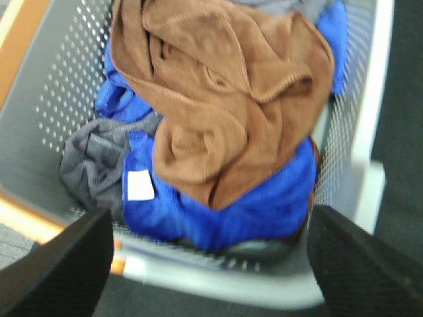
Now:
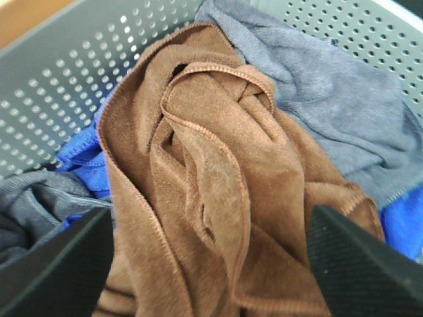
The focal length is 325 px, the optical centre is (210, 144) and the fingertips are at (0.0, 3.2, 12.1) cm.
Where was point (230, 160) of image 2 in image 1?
[208, 15]
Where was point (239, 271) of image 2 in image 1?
[248, 81]
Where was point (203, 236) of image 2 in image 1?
[217, 87]
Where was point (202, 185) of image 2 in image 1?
[199, 54]
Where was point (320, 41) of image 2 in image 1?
out of view
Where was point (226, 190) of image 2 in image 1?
[214, 40]
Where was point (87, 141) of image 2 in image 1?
[109, 90]
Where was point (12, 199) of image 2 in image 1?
[85, 144]
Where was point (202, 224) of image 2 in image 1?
[213, 81]
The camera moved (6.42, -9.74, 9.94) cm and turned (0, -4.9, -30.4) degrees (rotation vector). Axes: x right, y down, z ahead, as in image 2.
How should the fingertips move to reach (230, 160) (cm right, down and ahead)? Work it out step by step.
Same point in image 1: (208, 15)
Lens distortion: small
With the camera's turn undone = (208, 15) rotated by (0, 4.9, 30.4) degrees = (301, 38)
Parallax in y = 38 - 160 = -122 px
Pixels from centre = 38 - 144 = -106 px
Depth = (focal length * move down - pixels from centre * move ahead) / parallax = (325 * (-9.74) - (-106) * 9.94) / (-122) = (-3165.5 - (-1053.64)) / (-122) = -2111.86 / (-122) = 17.3 cm
Right of the camera = (x - centre x) * depth / focal length = (230 - 210) * 17.3 / 325 = 1.1 cm
Down from the camera = (y - centre y) * depth / focal length = (160 - 144) * 17.3 / 325 = 0.9 cm
Offset = (right, down, depth) - fingertips = (1.1, 0.9, 17.3) - (0.0, 3.2, 12.1) = (1.1, -2.3, 5.2) cm
If I closed now, would that point be between the fingertips? no
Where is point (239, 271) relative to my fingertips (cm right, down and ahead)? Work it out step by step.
Same point in image 1: (248, 81)
Lens distortion: small
With the camera's turn undone = (248, 81) rotated by (0, 4.9, 30.4) degrees = (303, 116)
Parallax in y = 116 - 271 = -155 px
Pixels from centre = 116 - 144 = -28 px
Depth = (focal length * move down - pixels from centre * move ahead) / parallax = (325 * (-9.74) - (-28) * 9.94) / (-155) = (-3165.5 - (-278.32)) / (-155) = -2887.18 / (-155) = 18.6 cm
Right of the camera = (x - centre x) * depth / focal length = (239 - 210) * 18.6 / 325 = 1.7 cm
Down from the camera = (y - centre y) * depth / focal length = (271 - 144) * 18.6 / 325 = 7.3 cm
Offset = (right, down, depth) - fingertips = (1.7, 7.3, 18.6) - (0.0, 3.2, 12.1) = (1.7, 4.1, 6.5) cm
If I closed now, would that point be between the fingertips? no
